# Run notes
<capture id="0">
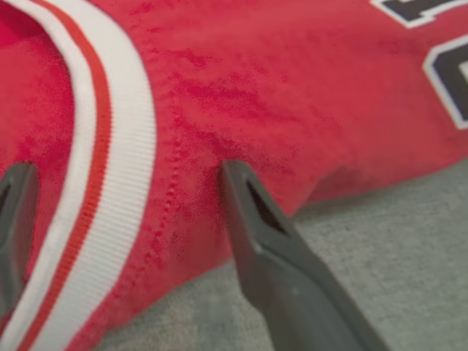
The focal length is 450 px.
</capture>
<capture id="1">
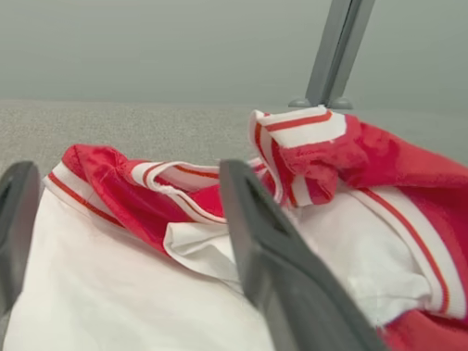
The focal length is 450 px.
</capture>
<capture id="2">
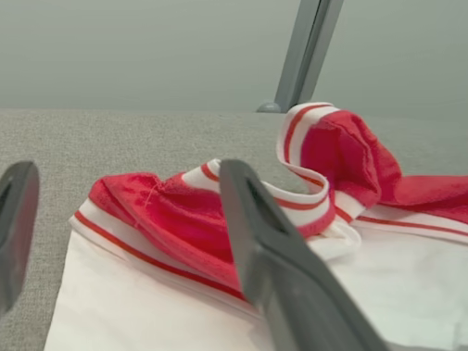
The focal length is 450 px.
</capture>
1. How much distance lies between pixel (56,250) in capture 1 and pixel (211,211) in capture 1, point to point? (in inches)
Approximately 3.3 inches.
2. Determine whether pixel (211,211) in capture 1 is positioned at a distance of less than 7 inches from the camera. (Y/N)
N.
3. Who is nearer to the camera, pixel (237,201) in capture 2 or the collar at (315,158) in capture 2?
Pretty sure it's pixel (237,201) in capture 2.
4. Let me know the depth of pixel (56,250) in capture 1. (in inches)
Estimated at 9.1 inches.
